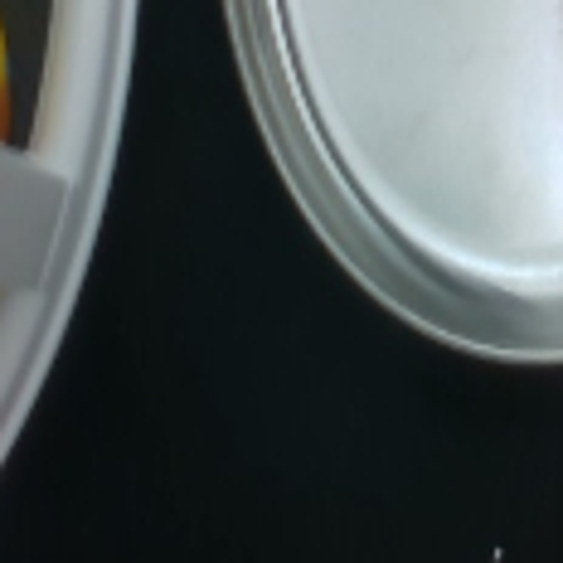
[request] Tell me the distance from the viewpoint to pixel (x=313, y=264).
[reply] 32 cm
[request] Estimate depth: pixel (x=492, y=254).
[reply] 31 cm
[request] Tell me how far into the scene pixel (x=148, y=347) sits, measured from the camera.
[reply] 32 cm
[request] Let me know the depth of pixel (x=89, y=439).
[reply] 32 cm
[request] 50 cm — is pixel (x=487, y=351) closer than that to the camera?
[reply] yep
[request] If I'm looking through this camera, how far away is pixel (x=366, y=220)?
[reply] 31 cm
